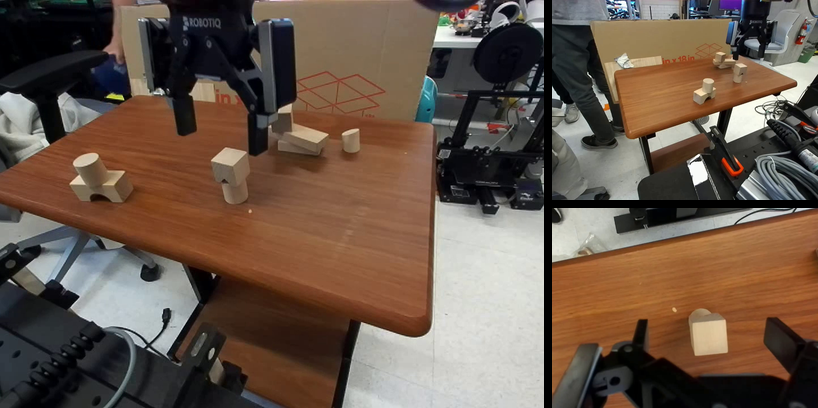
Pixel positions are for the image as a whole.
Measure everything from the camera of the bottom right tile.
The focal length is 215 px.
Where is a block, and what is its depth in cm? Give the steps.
Location: (710, 338)
Opposite edges: (690, 333), (726, 329)
Apparent span = sqrt((726 - 690)^2 + (333 - 329)^2) = 36 px
Actual span: about 3.6 cm
Distance = focal length * actual span / apparent span = 215 * 3.6 / 36 = 21.5 cm
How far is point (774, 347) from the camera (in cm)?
14.4
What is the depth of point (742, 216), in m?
0.935
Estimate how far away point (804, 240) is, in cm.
24.0
